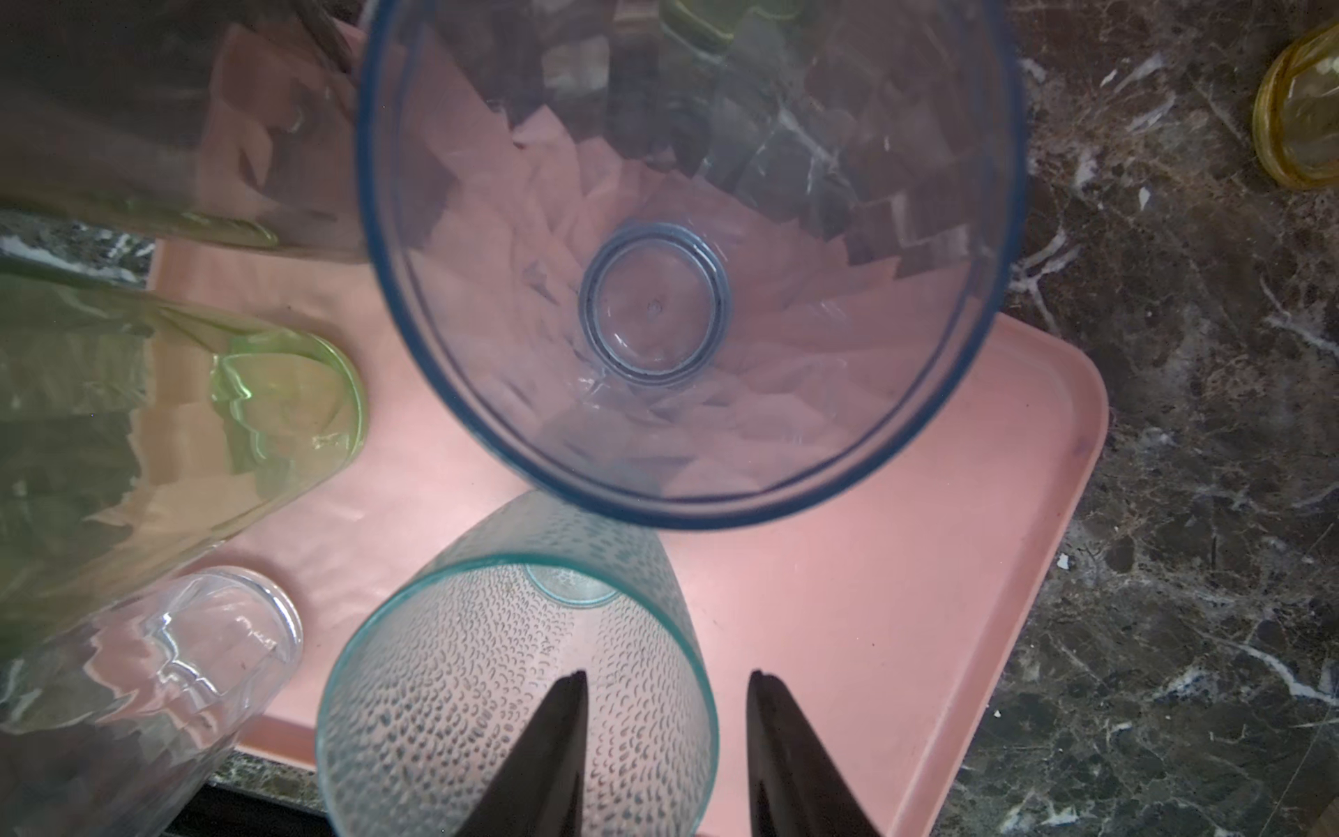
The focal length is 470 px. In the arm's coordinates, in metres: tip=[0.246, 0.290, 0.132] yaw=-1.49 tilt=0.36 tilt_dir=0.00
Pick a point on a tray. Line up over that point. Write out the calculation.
Tray: at (872, 597)
Where the gripper would land: (649, 525)
Gap right in the image ≈ 0.103 m
Gap up in the image ≈ -0.035 m
Image right, in the arm's axes = (cos(yaw), sin(yaw)) = (cos(-1.49), sin(-1.49)) = (0.081, -0.997)
Image up, in the arm's axes = (-sin(yaw), cos(yaw)) = (0.997, 0.081)
Move = gap right × image right + gap up × image up = 0.103 × (0.081, -0.997) + (-0.035) × (0.997, 0.081) = (-0.027, -0.106) m
Target = tip + move = (0.246, 0.290) + (-0.027, -0.106) = (0.219, 0.184) m
Length of the move = √((-0.027)² + (-0.106)²) = 0.109 m
Lined up already (within 0.02 m)? 0.109 ≥ 0.02, so no
